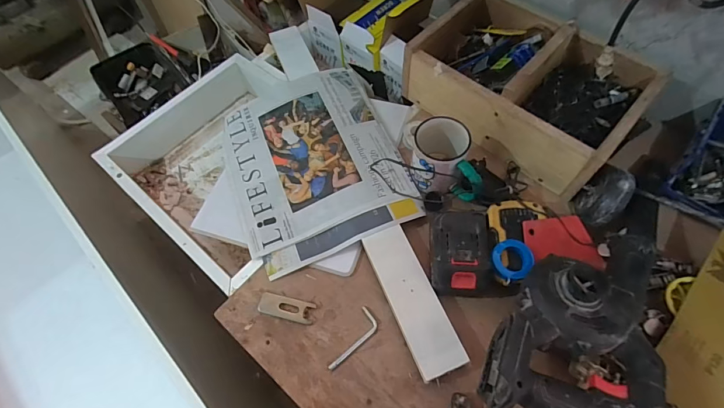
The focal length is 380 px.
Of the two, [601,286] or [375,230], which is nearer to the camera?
[601,286]

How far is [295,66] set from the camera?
0.728 m

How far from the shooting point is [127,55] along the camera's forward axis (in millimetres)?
1009

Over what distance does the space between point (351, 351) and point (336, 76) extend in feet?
1.580

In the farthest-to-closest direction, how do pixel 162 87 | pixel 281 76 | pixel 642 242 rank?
1. pixel 162 87
2. pixel 281 76
3. pixel 642 242

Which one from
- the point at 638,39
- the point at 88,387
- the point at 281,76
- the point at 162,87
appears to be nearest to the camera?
the point at 638,39

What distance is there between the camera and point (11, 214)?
1234mm

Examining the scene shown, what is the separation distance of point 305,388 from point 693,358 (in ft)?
1.531

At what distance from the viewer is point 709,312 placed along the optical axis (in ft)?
1.515

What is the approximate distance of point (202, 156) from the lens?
2.509ft

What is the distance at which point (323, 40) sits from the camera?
0.816 meters

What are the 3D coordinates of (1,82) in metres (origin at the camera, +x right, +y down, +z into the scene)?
(-1.355, -0.458, 1.435)

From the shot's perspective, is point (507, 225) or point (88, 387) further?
point (88, 387)

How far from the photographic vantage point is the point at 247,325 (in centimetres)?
52.7

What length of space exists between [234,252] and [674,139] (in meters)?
0.752

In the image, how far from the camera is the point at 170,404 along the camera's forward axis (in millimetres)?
1142

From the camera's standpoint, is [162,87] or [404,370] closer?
[404,370]

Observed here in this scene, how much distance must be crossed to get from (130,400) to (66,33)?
1.621 m

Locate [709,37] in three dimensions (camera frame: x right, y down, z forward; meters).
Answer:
(0.485, -0.233, 0.533)

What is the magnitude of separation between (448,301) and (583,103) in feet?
1.231

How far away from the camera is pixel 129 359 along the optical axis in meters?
1.186

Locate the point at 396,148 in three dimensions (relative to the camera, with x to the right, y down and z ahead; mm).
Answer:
(57, -92, 633)

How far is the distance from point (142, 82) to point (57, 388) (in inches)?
37.21
